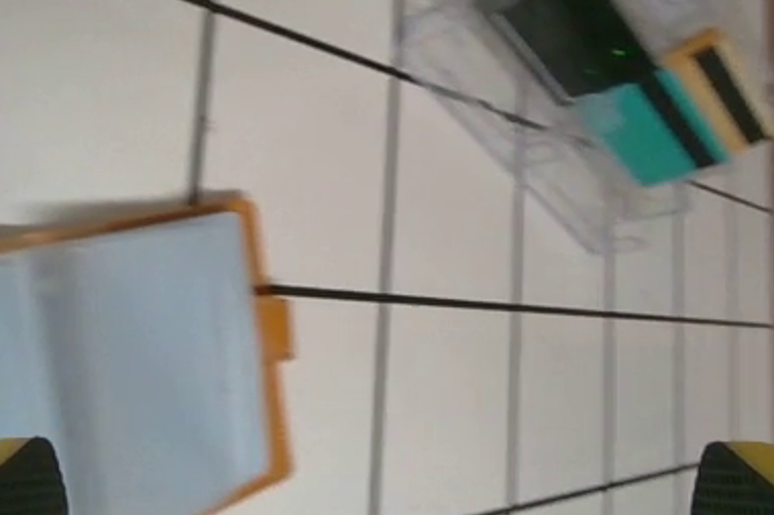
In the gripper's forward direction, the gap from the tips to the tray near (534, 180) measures 32.1 cm.
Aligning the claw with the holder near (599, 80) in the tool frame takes 10.8 cm right and 5.3 cm down.
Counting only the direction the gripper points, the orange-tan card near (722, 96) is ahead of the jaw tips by 31.8 cm.
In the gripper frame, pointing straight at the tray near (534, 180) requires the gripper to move down.
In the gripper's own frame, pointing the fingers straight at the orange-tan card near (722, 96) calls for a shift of 17.7 cm right and 6.9 cm down.
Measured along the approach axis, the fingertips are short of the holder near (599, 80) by 29.8 cm.
